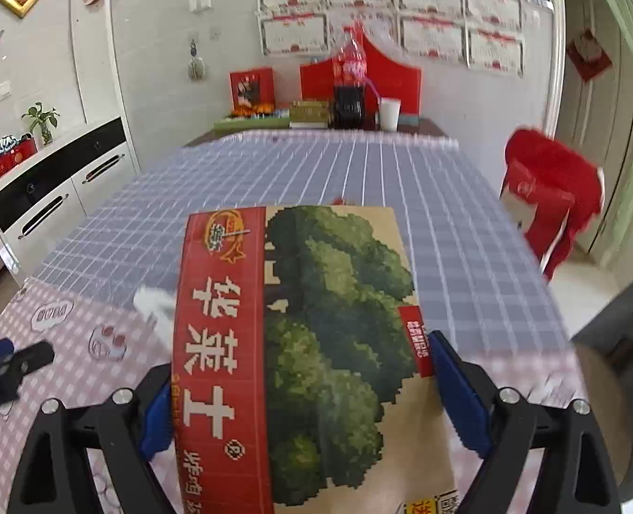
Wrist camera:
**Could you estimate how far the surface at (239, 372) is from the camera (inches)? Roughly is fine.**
3 in

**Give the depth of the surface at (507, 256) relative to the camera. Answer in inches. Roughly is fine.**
13 in

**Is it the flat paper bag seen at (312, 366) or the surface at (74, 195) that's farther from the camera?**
The surface at (74, 195)

